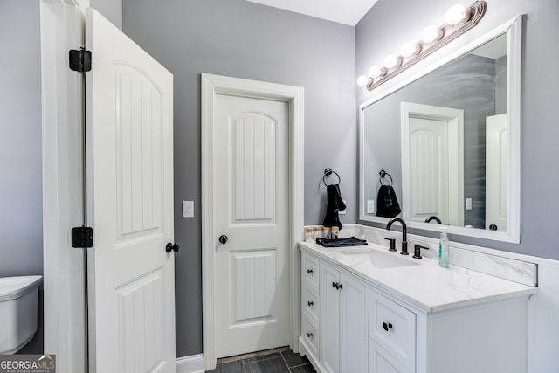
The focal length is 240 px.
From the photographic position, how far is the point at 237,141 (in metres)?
1.85

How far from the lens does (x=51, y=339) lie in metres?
0.99

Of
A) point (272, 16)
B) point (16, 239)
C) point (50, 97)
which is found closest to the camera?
point (50, 97)

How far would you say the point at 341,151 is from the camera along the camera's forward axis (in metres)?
2.05

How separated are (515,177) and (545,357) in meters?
0.72

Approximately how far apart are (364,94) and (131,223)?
1.92 meters

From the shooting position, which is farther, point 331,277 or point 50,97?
point 331,277

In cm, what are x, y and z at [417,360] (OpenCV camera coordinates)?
(50, 63, 86)

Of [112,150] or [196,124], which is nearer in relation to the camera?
[112,150]

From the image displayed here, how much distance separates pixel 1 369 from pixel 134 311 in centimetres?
52

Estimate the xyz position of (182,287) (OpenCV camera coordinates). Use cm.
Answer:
(-68, 71, 167)

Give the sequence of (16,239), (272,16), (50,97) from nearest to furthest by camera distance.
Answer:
(50,97), (16,239), (272,16)

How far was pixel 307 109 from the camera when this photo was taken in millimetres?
1962

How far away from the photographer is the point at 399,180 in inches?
67.0

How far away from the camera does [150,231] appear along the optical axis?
4.44ft

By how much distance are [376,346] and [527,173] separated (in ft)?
3.25

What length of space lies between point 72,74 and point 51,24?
215mm

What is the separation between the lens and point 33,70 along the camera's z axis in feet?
4.33

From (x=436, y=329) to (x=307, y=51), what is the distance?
200 cm

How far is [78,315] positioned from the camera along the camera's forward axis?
104cm

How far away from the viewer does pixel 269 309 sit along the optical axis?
6.33 ft

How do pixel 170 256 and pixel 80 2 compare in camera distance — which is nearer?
pixel 80 2

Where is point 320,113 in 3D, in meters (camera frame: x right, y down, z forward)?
(0.34, -0.62, 2.00)
